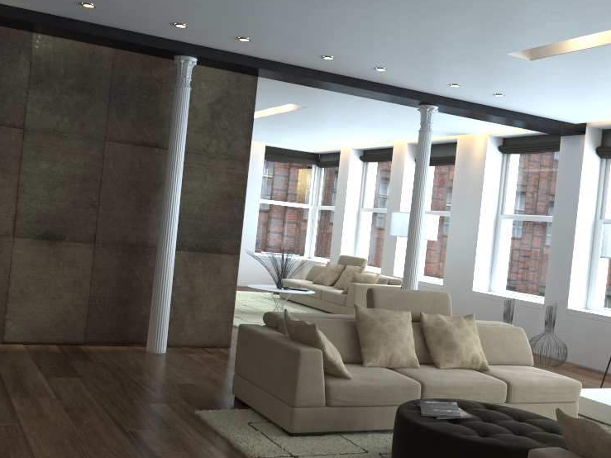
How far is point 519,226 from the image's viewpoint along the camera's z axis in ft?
35.3

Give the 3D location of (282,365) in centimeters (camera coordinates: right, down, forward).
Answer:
(-15, 90, 484)

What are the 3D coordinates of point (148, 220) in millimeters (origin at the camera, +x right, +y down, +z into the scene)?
(-1573, -87, 7280)

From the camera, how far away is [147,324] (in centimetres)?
733

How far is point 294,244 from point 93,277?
30.2 feet

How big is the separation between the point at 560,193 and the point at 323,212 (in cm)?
681

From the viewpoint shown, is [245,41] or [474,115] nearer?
[245,41]

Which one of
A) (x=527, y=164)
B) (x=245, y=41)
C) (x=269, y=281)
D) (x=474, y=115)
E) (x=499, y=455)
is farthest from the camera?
(x=269, y=281)

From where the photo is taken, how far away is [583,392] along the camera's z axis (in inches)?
254

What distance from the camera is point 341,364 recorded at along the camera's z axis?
4874 mm

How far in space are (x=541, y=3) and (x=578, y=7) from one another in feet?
0.82

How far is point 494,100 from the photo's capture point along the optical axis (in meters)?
8.33

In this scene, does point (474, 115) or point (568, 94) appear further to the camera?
point (474, 115)

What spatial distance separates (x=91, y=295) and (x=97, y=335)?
1.30ft

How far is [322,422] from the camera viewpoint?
15.7 feet

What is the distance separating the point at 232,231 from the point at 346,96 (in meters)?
2.40

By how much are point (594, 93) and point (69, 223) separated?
5.36 m

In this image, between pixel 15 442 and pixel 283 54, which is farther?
pixel 283 54

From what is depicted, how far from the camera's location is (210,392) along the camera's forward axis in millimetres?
5729

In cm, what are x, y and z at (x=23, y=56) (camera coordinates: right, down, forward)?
(-260, -159, 665)

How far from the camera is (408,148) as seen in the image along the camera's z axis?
1285 cm

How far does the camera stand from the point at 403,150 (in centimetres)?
1291

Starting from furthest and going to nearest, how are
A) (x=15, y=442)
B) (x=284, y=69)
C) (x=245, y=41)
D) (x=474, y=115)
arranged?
(x=474, y=115) > (x=284, y=69) > (x=245, y=41) > (x=15, y=442)
